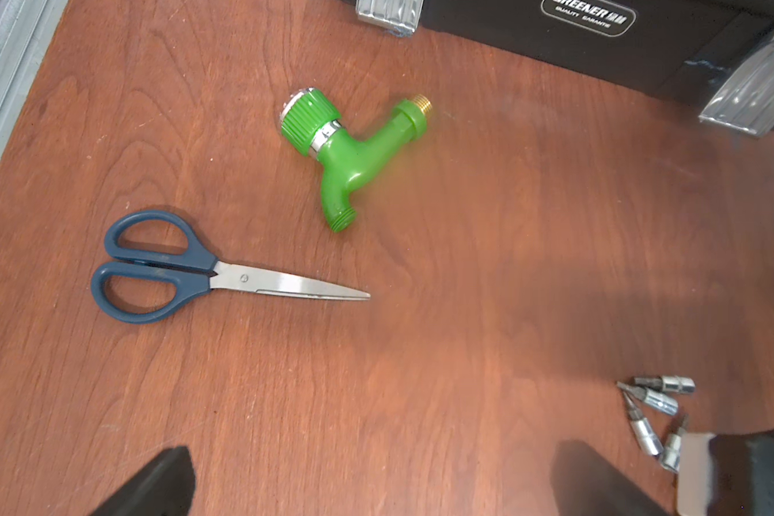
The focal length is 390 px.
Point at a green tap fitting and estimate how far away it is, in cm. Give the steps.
Location: (352, 160)
Edge pixels: (294, 95), (383, 167)
Apparent size = √((383 - 294)² + (167 - 95)²) = 114 px
True size ≈ 7.1 cm
Depth = focal length · true size / apparent size = 390 · 7.1 / 114 = 24.3 cm
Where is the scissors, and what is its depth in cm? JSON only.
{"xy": [191, 271], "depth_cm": 24.5}
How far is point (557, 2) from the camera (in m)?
0.258
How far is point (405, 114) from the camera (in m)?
0.263
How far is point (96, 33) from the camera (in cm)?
29.7
